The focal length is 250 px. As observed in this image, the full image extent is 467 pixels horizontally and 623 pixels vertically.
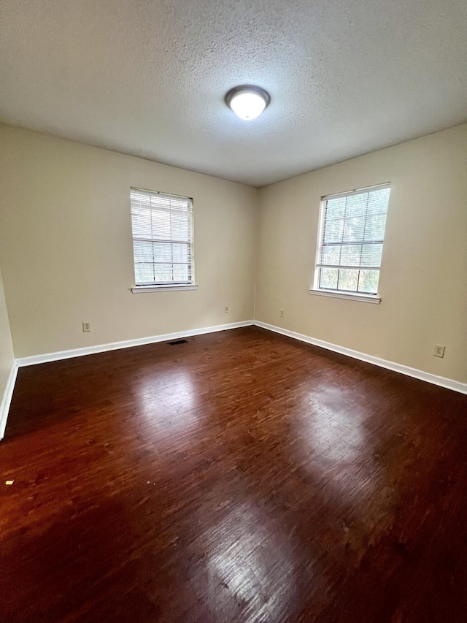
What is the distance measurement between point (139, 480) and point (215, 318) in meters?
3.15

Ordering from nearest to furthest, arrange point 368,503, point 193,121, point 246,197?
point 368,503
point 193,121
point 246,197

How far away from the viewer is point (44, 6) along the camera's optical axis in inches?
51.1

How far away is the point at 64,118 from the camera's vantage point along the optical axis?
7.68ft

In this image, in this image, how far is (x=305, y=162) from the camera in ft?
10.9

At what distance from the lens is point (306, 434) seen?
72.9 inches

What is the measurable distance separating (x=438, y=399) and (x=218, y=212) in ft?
12.4

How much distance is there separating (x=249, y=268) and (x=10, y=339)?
359 cm

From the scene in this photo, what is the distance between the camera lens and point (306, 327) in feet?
13.1

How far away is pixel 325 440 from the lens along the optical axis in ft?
5.90

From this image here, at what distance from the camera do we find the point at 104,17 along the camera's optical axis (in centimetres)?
136

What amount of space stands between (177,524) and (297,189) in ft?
13.7

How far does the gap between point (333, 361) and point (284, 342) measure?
0.86 m

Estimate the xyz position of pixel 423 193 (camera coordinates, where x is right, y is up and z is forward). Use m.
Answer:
(2.01, 1.25, 2.60)

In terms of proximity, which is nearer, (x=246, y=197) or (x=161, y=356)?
(x=161, y=356)

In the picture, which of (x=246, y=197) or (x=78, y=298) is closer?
(x=78, y=298)

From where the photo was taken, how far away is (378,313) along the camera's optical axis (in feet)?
10.2

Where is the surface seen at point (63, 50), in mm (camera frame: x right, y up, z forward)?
(-1083, 1667, 1571)

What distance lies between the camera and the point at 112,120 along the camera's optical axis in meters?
2.36

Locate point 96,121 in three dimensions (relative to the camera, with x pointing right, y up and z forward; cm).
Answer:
(-132, 183, 238)

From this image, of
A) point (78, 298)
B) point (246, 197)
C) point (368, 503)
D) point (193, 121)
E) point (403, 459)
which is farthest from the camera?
point (246, 197)

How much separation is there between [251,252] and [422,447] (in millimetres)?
3745

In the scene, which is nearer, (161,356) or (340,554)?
(340,554)
